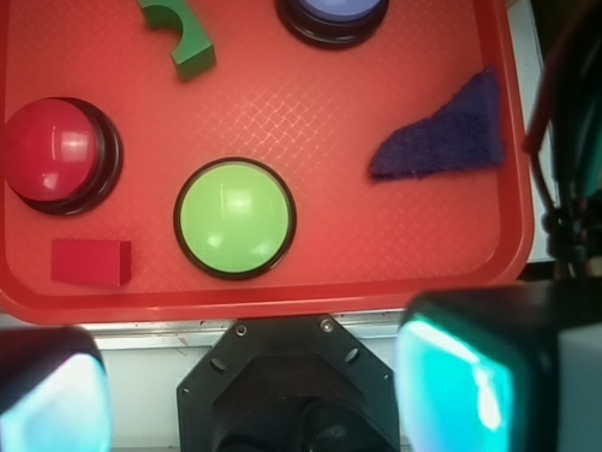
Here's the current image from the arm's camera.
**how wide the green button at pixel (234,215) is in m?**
0.081

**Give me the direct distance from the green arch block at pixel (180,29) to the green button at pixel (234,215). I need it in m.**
0.149

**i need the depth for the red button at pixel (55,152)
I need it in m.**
0.264

